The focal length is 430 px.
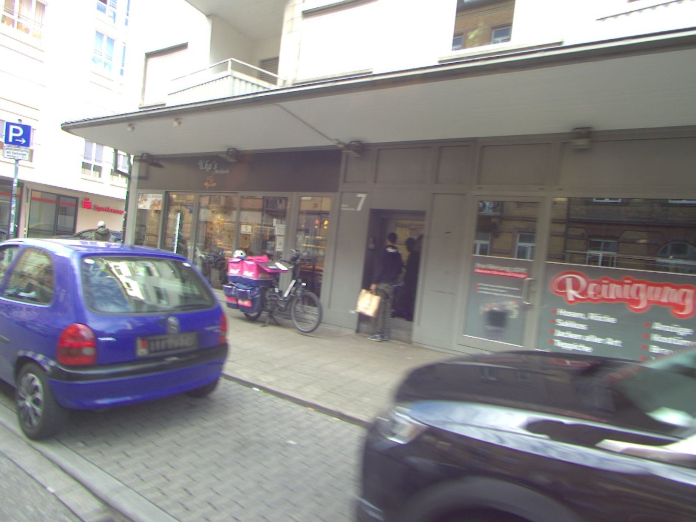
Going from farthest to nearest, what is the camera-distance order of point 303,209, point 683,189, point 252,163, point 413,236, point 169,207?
point 169,207 → point 413,236 → point 252,163 → point 303,209 → point 683,189

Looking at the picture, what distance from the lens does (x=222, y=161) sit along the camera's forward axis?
393 inches

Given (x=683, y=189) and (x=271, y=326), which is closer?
(x=683, y=189)

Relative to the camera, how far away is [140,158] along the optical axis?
11.6m

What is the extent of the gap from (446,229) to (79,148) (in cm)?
2305

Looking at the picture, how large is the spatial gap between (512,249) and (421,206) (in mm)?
3212

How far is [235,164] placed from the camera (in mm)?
9697

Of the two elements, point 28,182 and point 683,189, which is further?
point 28,182

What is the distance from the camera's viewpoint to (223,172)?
988cm

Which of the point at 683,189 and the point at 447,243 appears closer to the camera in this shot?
the point at 683,189

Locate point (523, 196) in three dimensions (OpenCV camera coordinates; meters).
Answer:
(2.63, -0.92, 6.49)

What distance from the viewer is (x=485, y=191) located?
6.79 metres

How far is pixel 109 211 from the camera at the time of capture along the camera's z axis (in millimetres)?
26746

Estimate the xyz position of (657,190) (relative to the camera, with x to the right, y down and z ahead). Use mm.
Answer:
(4040, -886, 5669)

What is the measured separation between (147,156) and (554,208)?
32.3 ft

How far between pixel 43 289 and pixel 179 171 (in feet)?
25.3

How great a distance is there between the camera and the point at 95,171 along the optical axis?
24.0 metres

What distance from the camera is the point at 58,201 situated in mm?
24416

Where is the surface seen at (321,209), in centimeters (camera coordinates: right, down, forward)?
(-52, -98, 847)

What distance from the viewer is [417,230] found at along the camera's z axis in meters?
10.3

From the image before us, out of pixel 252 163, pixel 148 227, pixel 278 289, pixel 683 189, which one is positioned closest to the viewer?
pixel 683 189

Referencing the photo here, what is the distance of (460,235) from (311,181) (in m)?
3.17

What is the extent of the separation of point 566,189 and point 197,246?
810 centimetres
